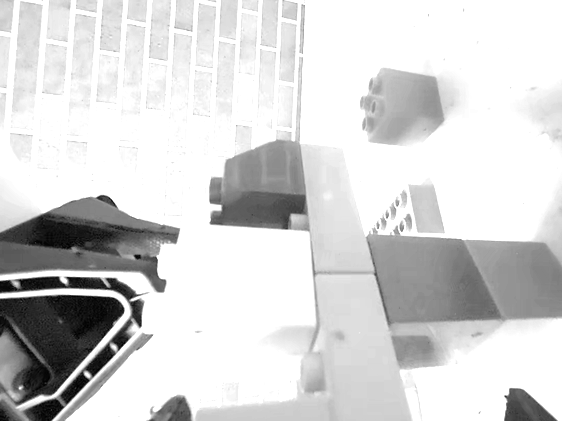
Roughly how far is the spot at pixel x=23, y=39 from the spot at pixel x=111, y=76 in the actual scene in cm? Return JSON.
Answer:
{"answer_cm": 14.7}
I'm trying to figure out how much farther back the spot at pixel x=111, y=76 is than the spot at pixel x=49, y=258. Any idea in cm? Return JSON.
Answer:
{"answer_cm": 61.2}
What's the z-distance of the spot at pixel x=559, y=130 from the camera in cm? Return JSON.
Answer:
{"answer_cm": 12.0}
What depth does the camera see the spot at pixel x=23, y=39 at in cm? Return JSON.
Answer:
{"answer_cm": 71.9}
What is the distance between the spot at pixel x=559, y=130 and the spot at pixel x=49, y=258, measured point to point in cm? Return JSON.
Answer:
{"answer_cm": 18.7}
